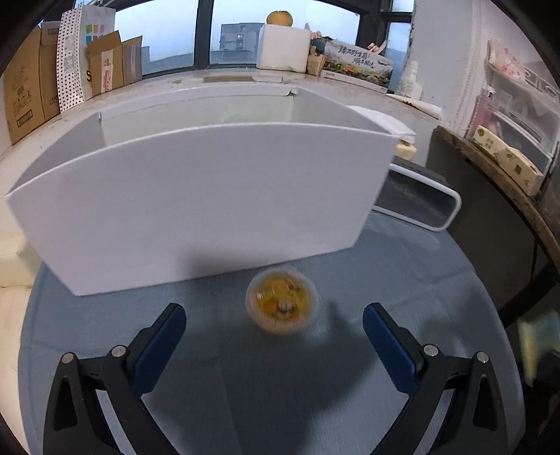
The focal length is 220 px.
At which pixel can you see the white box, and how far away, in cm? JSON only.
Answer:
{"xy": [210, 210], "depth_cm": 12.0}

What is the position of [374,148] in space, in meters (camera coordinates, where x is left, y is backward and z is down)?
(-0.064, -0.121, -0.061)

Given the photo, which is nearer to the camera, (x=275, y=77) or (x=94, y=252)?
(x=94, y=252)

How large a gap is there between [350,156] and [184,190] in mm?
100

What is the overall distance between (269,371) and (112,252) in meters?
0.133

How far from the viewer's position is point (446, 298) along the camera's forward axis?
0.171 metres

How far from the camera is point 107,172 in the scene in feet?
0.258

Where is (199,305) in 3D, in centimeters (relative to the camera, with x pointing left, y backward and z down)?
(5.8, -15.1, 4.8)

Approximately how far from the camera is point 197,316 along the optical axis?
14.5cm

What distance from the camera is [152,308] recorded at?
0.467ft

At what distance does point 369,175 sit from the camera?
13.9 cm

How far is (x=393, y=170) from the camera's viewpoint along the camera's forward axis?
210mm

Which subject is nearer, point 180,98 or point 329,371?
point 329,371

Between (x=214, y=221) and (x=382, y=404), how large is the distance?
0.565 ft

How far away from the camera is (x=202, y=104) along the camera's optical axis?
0.742ft

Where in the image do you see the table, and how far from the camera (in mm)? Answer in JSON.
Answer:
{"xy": [105, 315], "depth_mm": 128}

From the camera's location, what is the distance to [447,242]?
0.765 feet

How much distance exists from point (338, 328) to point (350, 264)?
0.215ft

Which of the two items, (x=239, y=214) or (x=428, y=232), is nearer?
(x=239, y=214)
